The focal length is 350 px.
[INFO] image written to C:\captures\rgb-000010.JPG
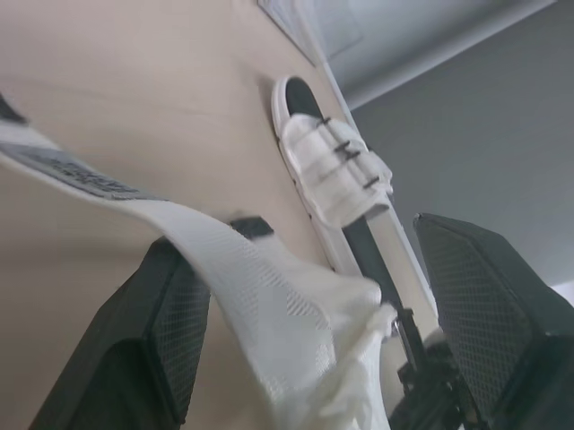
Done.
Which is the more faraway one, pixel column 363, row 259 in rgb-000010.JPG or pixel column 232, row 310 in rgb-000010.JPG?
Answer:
pixel column 363, row 259 in rgb-000010.JPG
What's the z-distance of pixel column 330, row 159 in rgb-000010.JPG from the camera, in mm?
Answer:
313
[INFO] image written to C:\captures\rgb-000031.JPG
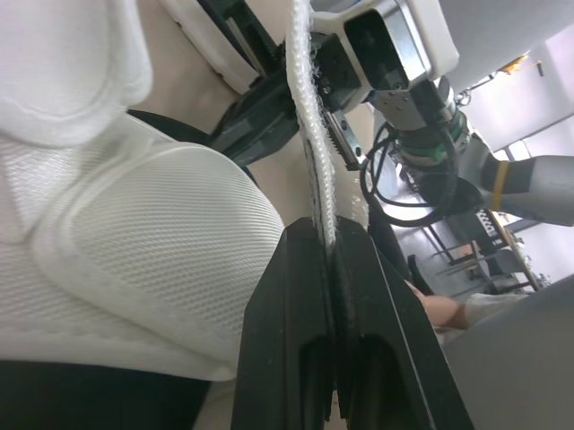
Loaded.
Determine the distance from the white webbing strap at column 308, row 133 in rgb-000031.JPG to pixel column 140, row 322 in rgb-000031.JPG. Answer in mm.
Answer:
56
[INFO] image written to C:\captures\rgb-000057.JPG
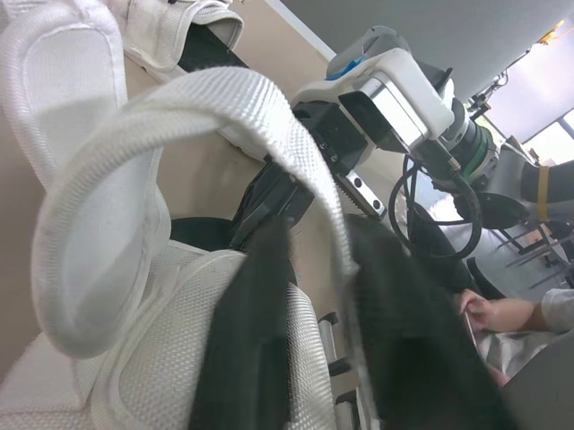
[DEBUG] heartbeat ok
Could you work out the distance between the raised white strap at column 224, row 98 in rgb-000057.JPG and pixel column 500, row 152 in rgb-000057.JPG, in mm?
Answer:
332
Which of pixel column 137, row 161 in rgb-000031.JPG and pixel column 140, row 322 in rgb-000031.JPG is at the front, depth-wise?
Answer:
pixel column 140, row 322 in rgb-000031.JPG
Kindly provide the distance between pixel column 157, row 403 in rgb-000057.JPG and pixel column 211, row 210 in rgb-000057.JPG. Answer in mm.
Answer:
159
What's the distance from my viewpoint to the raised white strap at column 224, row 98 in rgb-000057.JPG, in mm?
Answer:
61
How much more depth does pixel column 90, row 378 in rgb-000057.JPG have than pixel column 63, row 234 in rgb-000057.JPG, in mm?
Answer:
33
